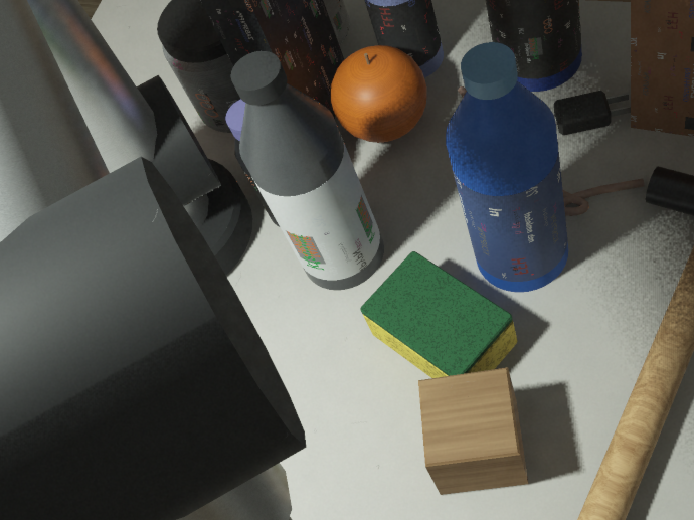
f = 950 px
- Camera-to-box at [274, 18] range, in mm?
- 668 mm
- How far is the bottle at [508, 173] from me, looking through this camera, in mm?
- 548 mm
- Tell me which of the sponge at [439, 321] and pixel [212, 142] sits nearer to the lens.
- the sponge at [439, 321]
